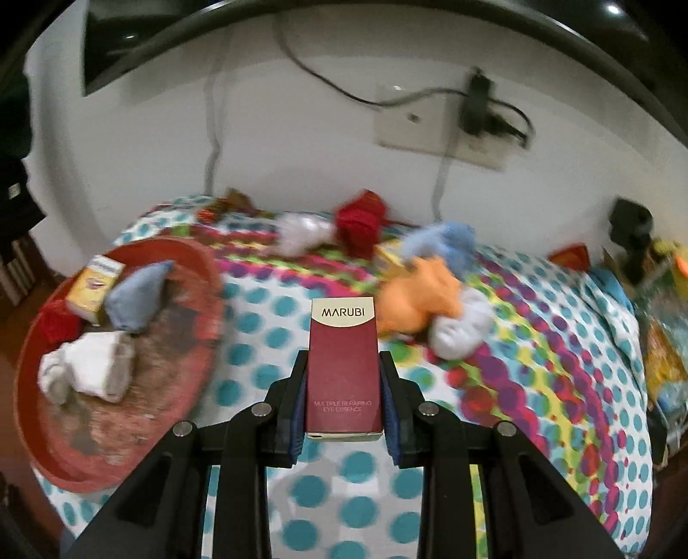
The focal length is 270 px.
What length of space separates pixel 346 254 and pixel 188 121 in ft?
1.164

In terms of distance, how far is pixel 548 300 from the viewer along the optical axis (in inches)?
10.68

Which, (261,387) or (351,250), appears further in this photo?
(351,250)

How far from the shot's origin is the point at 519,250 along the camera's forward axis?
0.347 meters

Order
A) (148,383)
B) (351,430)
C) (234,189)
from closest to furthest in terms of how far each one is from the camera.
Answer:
(351,430) < (148,383) < (234,189)

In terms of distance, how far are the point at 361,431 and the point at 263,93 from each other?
0.396m

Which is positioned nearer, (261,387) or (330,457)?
(330,457)

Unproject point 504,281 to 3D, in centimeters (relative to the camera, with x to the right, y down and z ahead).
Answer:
(20.5, -1.4, 29.4)

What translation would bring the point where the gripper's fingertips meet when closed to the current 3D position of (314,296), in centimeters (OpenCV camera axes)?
(-3.0, -3.3, 14.1)

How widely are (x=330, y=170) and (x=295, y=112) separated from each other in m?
0.100

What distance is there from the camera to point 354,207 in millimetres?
305

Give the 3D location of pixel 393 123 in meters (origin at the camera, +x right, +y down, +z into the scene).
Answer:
(0.062, -0.210, 0.278)

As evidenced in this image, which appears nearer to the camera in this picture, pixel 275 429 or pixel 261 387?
pixel 275 429

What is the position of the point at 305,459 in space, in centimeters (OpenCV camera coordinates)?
(-2.6, 11.6, 15.7)

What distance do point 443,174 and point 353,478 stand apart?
34.9 centimetres

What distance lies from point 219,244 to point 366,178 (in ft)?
0.734

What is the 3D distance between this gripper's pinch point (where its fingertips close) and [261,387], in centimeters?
10.2

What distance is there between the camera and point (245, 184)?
39.2cm

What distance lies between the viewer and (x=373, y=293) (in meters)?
0.276

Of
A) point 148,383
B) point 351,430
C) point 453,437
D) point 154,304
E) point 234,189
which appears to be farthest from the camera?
point 234,189

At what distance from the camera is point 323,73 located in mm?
250

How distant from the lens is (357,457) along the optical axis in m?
0.159

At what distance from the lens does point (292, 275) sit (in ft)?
0.967

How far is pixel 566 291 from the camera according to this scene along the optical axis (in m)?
0.284

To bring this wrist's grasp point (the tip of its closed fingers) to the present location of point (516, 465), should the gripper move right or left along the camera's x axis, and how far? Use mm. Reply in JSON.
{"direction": "right", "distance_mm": 46}

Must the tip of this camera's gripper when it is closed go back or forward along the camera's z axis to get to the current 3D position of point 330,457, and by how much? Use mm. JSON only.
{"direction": "forward", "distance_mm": 30}

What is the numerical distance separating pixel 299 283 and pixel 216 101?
0.319 metres
